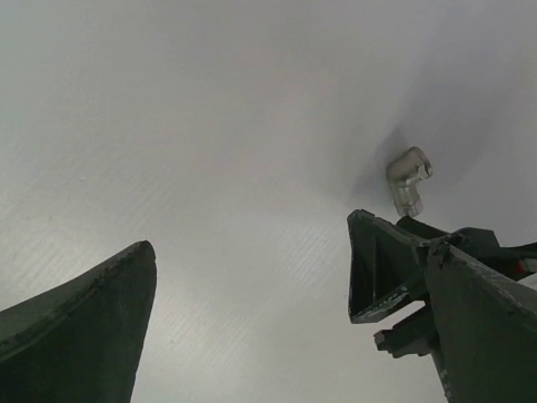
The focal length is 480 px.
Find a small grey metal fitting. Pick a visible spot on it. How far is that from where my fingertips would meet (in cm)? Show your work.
Where the fingertips would meet: at (291, 250), depth ≈ 14.9 cm
Small grey metal fitting: at (409, 168), depth ≈ 34.9 cm
Ahead = object depth - fingertip depth = 34.9 - 14.9 = 20.0 cm
Right of the fingertips ≈ 8.4 cm
Down from the fingertips ≈ -3.6 cm
Total distance = sqrt(ahead^2 + right^2 + down^2) = sqrt(20.0^2 + 8.4^2 + (-3.6)^2) = 22.0 cm
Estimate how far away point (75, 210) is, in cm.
27.1
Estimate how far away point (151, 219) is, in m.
0.29
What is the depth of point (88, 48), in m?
0.24
